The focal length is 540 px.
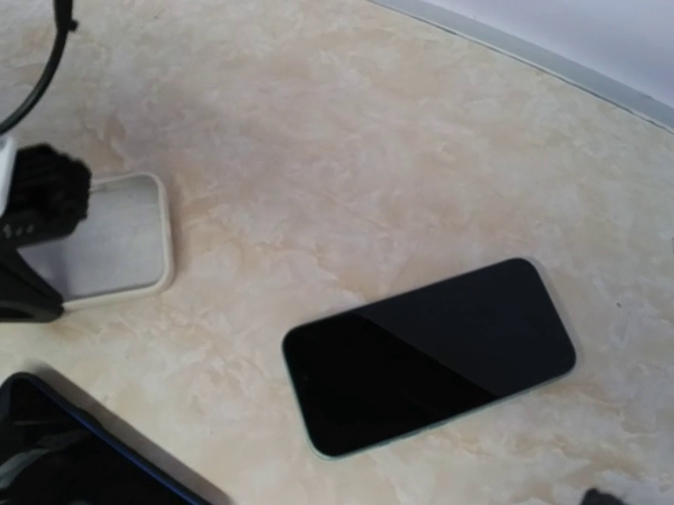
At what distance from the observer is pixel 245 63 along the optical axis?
14.84 inches

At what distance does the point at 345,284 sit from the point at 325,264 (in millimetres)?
17

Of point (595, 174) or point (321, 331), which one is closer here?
point (321, 331)

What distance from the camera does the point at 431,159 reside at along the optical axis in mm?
332

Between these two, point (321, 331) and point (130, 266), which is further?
point (130, 266)

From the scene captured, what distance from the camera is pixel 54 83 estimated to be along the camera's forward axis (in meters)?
0.385

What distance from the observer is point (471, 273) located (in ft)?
0.947

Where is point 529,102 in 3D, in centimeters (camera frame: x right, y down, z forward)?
(13.5, -10.3, 34.9)

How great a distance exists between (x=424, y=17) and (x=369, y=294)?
0.765ft

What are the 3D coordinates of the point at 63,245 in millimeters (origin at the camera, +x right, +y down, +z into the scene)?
(-168, -5, 317)

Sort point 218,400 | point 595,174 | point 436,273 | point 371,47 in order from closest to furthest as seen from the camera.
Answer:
1. point 218,400
2. point 436,273
3. point 595,174
4. point 371,47

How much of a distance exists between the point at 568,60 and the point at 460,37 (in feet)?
0.282

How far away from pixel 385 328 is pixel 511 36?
266 mm

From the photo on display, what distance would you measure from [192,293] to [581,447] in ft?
0.745

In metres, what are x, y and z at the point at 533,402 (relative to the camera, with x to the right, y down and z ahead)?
(0.105, 0.078, 0.264)

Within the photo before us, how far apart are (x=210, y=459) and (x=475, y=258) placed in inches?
7.14

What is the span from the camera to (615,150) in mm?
328

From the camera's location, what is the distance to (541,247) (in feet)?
0.988

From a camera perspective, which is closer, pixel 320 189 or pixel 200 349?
pixel 200 349

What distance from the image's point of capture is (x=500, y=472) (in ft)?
0.820

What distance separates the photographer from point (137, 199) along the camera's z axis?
0.328 meters

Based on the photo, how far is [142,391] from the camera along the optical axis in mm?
277

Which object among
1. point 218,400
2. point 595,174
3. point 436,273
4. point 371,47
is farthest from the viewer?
point 371,47
